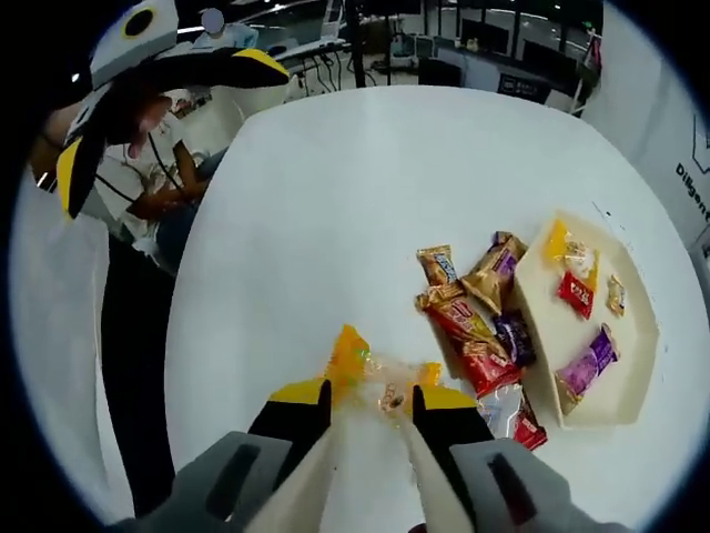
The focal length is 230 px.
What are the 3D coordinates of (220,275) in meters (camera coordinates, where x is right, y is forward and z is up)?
(-0.147, 0.197, 0.000)

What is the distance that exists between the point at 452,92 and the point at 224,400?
0.68 m

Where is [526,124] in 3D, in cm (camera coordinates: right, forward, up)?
(33.1, 33.3, 31.9)

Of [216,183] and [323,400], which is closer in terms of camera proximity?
[323,400]

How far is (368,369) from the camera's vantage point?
148 millimetres

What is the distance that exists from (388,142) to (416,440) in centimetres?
32.2

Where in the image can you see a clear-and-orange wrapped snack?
(372, 372)

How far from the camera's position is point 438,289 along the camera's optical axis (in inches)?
6.56

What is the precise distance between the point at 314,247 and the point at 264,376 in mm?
117

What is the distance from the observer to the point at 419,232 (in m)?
0.20

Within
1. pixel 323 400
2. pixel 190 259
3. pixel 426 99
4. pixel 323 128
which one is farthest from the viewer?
pixel 426 99

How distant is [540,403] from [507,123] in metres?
0.47

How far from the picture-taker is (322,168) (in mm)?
261

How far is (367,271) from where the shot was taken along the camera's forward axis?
0.612 feet

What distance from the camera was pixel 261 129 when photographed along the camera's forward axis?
1.182ft

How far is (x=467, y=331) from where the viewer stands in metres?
0.14

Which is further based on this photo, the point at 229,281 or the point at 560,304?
the point at 229,281

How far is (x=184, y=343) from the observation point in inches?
6.47
